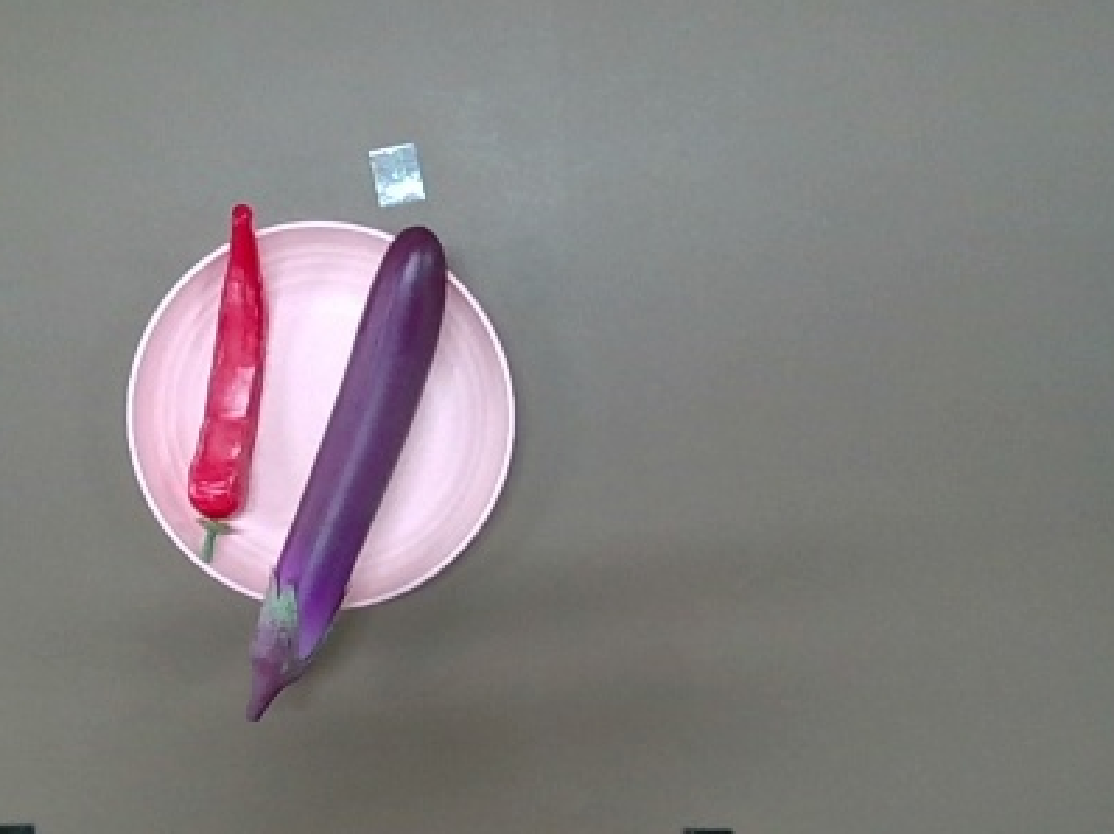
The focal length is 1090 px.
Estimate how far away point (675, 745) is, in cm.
58.5
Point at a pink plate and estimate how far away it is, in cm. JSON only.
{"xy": [320, 264], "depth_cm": 55.9}
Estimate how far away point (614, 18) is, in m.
0.552
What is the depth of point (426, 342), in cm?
53.6
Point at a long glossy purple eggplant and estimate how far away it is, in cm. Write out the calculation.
Pixel: (407, 298)
Endpoints: (273, 699), (433, 233)
Span in the image = sqrt((433 - 273)^2 + (699 - 233)^2) = 493 px
Actual span ≈ 24.9 cm
Distance = focal length * actual span / span in the image = 1090 * 24.9 / 493 = 55.1 cm
